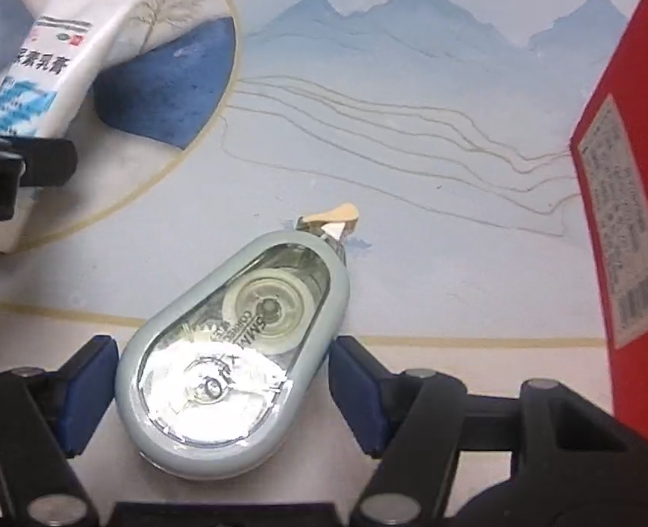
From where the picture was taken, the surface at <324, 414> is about 0.198 m away.
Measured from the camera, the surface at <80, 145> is 0.243 m away.
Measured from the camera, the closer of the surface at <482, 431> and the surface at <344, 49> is the surface at <482, 431>.
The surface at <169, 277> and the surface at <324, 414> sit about 0.080 m from each other.
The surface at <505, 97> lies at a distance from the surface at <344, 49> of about 0.088 m.
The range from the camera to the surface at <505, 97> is 0.273 m.
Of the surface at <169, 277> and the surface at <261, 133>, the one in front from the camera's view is the surface at <169, 277>.
